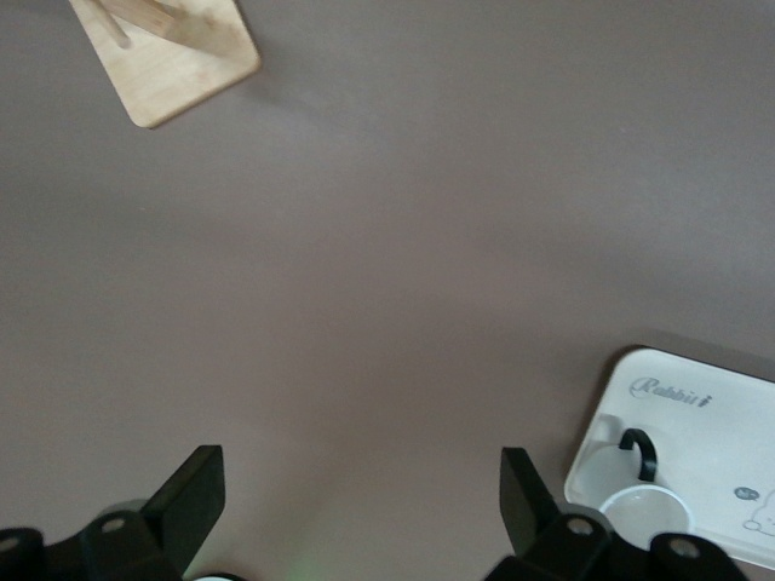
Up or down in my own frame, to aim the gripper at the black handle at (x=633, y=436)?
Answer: Down.
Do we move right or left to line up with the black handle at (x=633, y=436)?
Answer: Right.
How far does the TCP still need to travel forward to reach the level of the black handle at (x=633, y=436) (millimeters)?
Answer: 326mm.
